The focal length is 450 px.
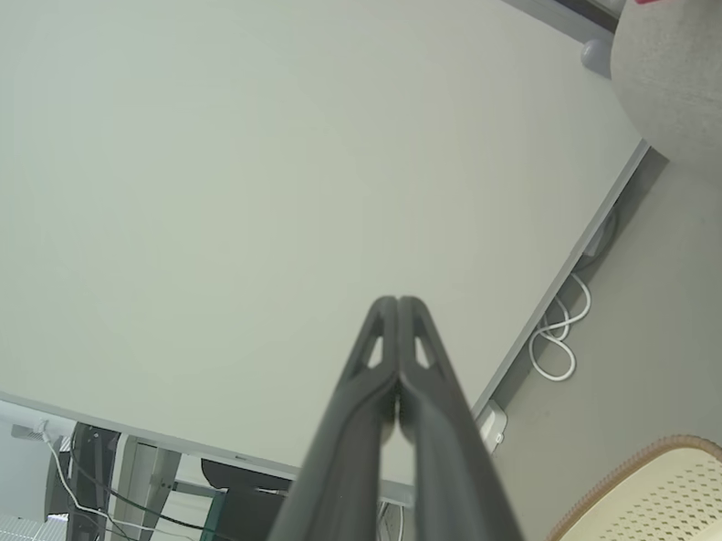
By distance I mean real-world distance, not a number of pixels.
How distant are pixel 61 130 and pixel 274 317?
42.6 centimetres

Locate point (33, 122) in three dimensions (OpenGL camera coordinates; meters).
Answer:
(-0.476, 0.215, -0.687)

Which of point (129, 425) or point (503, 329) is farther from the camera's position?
point (129, 425)

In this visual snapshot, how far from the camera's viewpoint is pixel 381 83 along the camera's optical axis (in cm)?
65.3

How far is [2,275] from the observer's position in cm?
79.7

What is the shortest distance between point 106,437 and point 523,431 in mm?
939

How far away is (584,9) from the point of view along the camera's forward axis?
0.609 metres

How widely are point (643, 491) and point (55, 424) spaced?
1153mm

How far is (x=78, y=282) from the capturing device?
0.801 m

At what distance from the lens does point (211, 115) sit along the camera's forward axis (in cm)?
67.7

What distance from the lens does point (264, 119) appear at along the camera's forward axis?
2.227 feet

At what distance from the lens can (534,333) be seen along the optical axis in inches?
35.94

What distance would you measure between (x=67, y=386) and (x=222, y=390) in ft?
0.971

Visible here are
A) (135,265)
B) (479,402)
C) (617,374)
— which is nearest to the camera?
(617,374)

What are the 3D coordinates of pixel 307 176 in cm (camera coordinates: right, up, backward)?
(-8.3, 14.6, -71.3)

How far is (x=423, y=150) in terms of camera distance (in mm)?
692

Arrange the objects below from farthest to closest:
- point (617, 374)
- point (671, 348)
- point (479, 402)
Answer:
1. point (479, 402)
2. point (617, 374)
3. point (671, 348)

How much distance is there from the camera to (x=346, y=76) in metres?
0.650

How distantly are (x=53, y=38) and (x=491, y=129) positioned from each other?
2.052ft

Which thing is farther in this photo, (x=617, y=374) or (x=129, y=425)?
(x=129, y=425)

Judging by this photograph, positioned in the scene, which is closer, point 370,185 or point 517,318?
point 370,185

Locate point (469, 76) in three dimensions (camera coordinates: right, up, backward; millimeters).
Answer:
(158, 283, -645)

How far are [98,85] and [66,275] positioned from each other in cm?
32.6
